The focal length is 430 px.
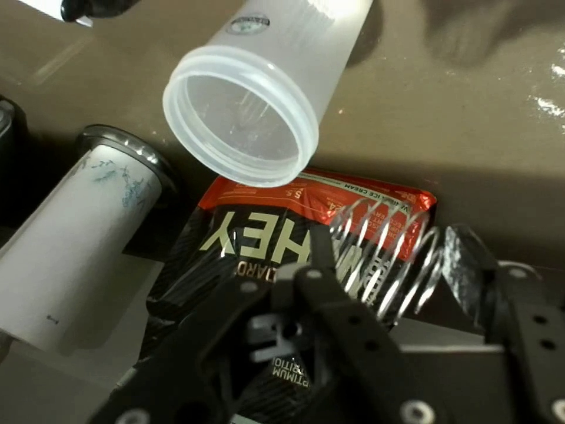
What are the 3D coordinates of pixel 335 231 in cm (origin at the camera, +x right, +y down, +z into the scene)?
(5.9, 2.2, 47.5)

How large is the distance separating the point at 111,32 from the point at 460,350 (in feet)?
1.722

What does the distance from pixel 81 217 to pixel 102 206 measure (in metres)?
0.031

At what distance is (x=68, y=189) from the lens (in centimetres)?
64.5

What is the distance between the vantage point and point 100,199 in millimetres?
644

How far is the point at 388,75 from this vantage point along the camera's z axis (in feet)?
1.305

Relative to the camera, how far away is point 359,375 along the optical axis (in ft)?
0.256

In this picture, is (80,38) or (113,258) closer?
(80,38)

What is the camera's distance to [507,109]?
376mm

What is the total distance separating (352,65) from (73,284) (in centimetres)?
46.2

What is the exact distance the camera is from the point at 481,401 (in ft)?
0.261

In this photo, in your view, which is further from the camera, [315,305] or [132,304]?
[132,304]

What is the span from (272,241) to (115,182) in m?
0.315

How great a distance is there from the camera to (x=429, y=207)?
0.508 metres

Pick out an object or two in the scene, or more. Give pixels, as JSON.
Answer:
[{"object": "wire ball", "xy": [384, 250]}]

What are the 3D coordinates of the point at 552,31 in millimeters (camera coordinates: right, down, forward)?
(202, -135, 309)

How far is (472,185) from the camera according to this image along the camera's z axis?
468 mm
